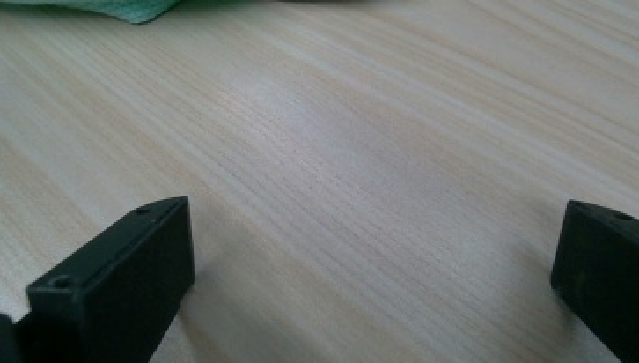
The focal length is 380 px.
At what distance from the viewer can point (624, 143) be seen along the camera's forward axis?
0.113 meters

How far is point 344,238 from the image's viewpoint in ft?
0.336

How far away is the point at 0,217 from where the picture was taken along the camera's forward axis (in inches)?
4.32

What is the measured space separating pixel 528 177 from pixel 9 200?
0.492 feet

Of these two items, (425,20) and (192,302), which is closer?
(192,302)

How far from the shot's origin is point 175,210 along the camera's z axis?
0.073 metres

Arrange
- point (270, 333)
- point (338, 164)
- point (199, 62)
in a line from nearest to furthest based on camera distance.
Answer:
point (270, 333) → point (338, 164) → point (199, 62)

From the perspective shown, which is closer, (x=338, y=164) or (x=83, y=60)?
(x=338, y=164)

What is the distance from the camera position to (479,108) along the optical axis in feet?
0.396

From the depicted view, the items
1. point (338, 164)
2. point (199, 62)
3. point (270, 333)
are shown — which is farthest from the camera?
point (199, 62)

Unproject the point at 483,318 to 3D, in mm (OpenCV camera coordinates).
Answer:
(40, 33, 91)

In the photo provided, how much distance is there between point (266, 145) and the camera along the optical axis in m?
0.117

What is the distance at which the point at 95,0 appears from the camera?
13.8 centimetres

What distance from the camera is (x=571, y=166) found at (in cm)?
11.0

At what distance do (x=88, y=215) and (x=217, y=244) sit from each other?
3.8 centimetres

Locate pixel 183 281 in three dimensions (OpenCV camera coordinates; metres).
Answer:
(-0.030, 0.022, 0.085)

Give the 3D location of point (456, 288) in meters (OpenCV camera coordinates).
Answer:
(0.035, 0.027, 0.095)

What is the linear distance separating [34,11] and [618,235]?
0.645 ft

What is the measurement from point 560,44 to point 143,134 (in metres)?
0.145

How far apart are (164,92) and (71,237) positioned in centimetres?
5.2

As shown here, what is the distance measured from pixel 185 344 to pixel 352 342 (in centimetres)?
4.0

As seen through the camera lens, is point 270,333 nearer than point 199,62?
Yes

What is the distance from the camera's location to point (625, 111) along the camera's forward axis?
11.8cm
